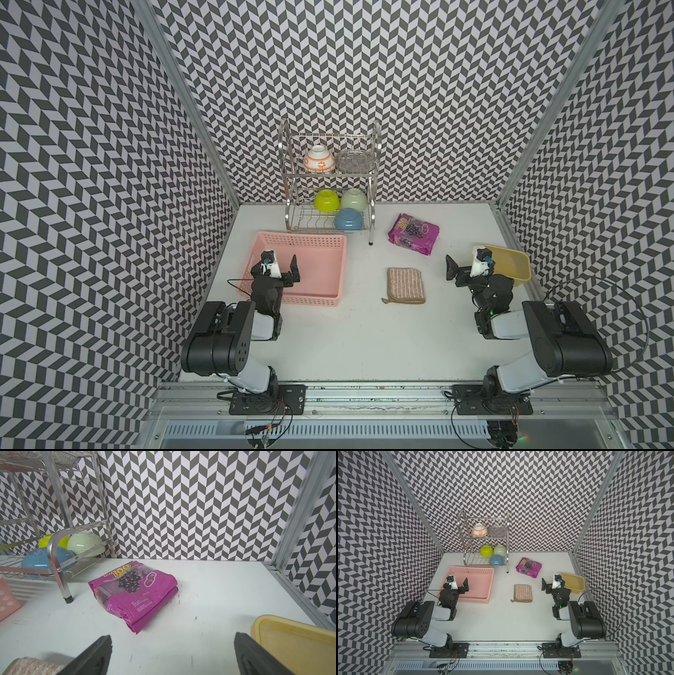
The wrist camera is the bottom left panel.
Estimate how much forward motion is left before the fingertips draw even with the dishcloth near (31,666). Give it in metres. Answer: about 0.032 metres
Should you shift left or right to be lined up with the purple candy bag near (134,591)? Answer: left
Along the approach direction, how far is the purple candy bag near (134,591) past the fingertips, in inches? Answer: about 5.6 inches
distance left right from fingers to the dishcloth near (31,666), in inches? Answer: 7.0 inches left
